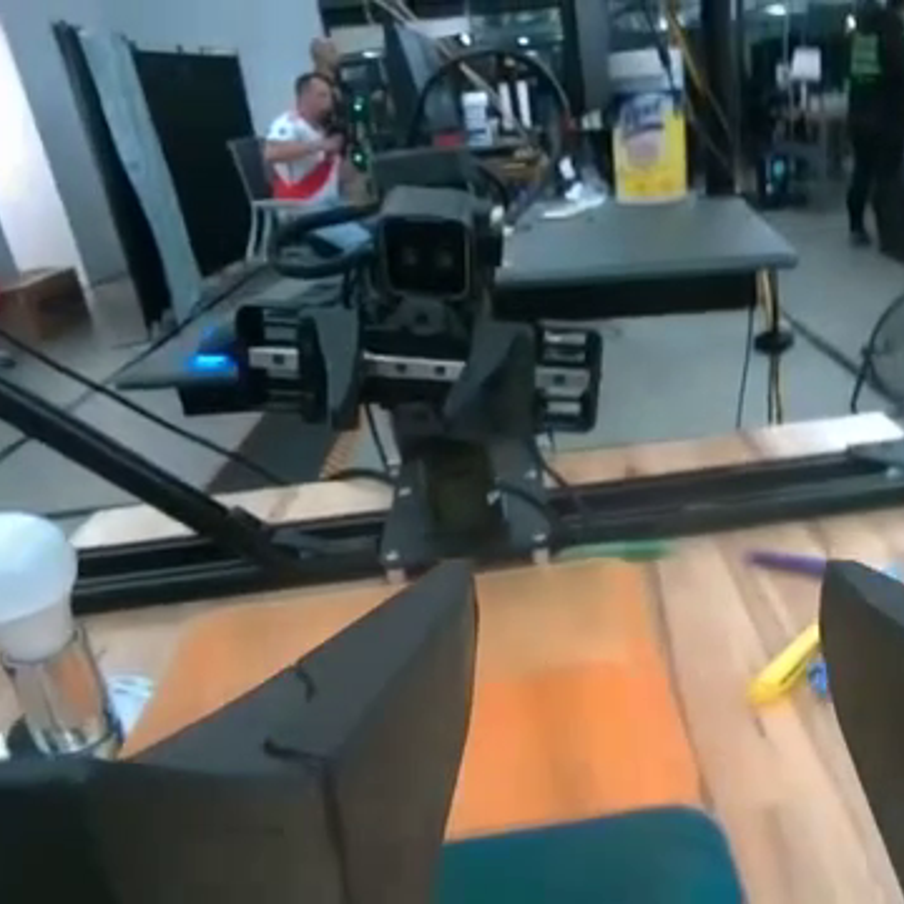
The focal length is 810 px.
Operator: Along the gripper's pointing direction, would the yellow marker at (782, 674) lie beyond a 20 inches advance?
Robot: No.
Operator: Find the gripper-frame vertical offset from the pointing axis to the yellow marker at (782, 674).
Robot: Down 8.9 inches.
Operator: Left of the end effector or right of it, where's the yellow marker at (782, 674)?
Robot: Right.
